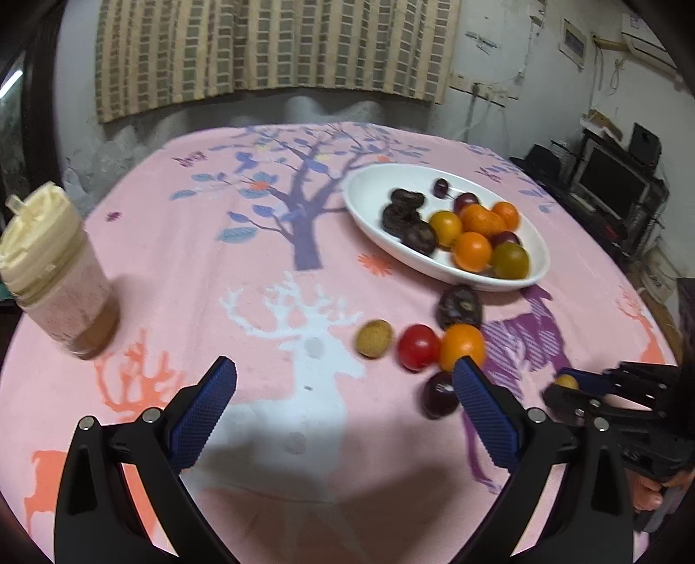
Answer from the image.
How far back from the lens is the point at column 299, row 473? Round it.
12 centimeters.
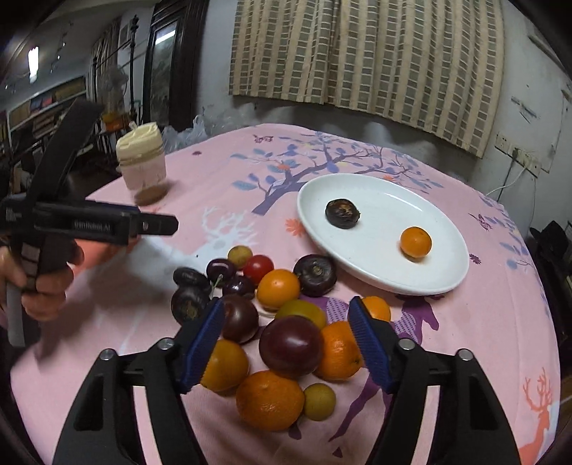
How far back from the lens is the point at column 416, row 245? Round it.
23 centimeters.
